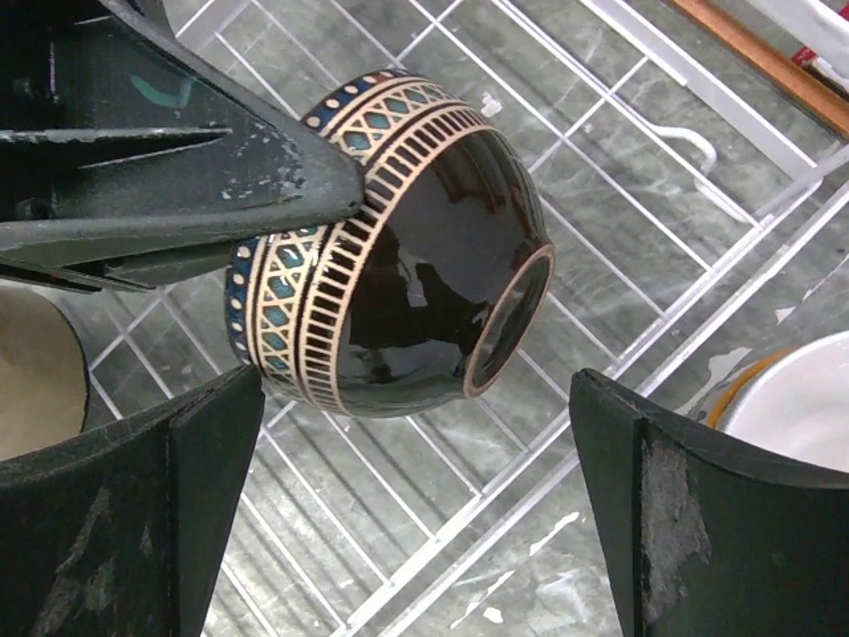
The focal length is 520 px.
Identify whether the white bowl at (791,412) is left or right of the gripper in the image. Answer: right
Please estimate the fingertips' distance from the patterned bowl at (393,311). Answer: 3.0cm
